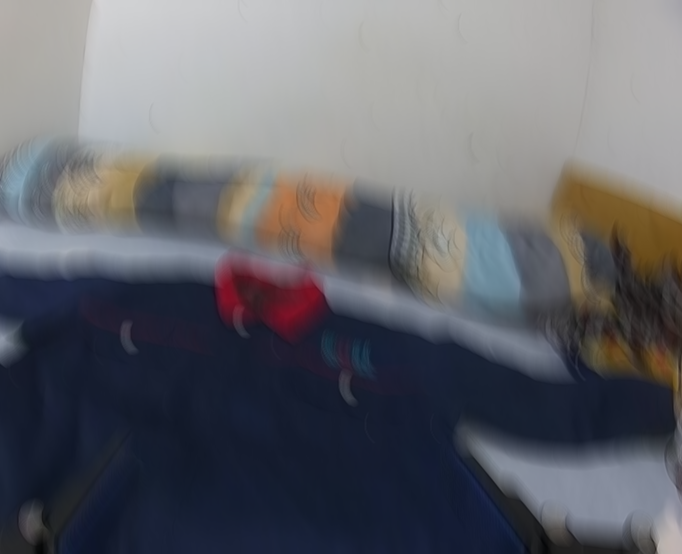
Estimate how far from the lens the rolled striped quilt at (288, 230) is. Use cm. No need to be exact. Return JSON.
{"answer_cm": 76}
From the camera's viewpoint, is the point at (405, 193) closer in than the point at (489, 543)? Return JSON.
{"answer": false}
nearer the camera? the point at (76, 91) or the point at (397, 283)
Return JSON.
{"answer": "point at (397, 283)"}
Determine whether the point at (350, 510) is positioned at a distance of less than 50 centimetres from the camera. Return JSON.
{"answer": true}
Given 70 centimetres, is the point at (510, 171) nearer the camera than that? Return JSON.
{"answer": false}
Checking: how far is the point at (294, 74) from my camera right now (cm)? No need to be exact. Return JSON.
{"answer_cm": 115}
